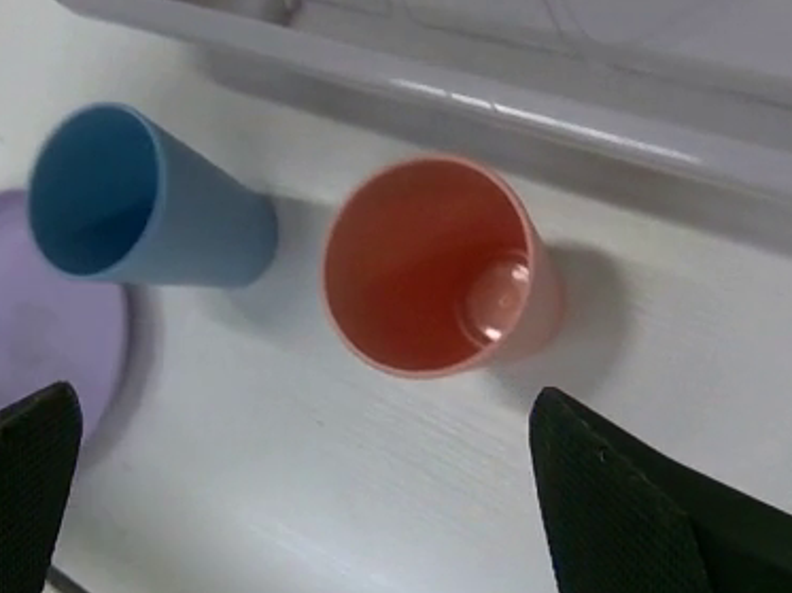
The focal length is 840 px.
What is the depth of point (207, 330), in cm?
50.9
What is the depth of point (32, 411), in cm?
12.8
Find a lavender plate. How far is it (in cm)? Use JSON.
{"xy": [3, 328], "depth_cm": 58.0}
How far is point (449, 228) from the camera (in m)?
0.375
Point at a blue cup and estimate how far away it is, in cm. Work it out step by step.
Position in the image: (130, 207)
Opposite edges: (41, 152), (239, 285)
Apparent size = sqrt((239 - 41)^2 + (285 - 152)^2) = 239 px
True size ≈ 12.8 cm
Depth = focal length * true size / apparent size = 840 * 12.8 / 239 = 45.0 cm
